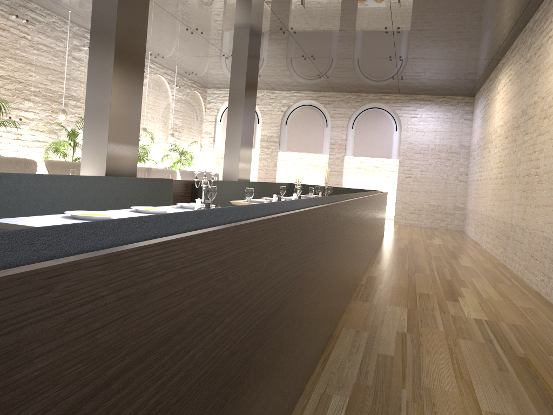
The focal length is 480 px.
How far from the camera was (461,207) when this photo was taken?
13.8 m

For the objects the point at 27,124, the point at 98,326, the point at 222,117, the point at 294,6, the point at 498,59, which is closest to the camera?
the point at 98,326

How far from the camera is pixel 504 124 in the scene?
29.0 ft

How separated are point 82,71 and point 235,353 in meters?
9.72

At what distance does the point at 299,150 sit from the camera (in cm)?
1518

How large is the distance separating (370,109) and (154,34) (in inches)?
284

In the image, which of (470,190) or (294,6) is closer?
(294,6)

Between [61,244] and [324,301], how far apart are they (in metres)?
2.32

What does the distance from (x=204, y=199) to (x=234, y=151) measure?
8.80ft

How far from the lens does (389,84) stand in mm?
12916

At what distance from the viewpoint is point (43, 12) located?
8.70 meters

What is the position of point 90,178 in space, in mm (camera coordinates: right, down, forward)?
(-1601, -76, 4130)

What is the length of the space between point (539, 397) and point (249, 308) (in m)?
2.14

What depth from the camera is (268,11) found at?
315 inches

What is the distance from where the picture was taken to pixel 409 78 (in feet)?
39.7

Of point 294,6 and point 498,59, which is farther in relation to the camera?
point 498,59

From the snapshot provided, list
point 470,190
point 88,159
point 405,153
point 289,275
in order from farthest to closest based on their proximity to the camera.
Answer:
point 405,153
point 470,190
point 88,159
point 289,275

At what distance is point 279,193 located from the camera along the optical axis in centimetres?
1012

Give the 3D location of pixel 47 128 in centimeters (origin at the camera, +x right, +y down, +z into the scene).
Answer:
(-432, -112, 904)

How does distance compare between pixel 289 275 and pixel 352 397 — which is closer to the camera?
pixel 289 275

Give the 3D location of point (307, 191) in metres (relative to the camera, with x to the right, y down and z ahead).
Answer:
(0.69, 0.09, 10.86)

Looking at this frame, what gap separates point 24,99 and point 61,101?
92 cm

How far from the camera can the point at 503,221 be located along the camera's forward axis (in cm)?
817
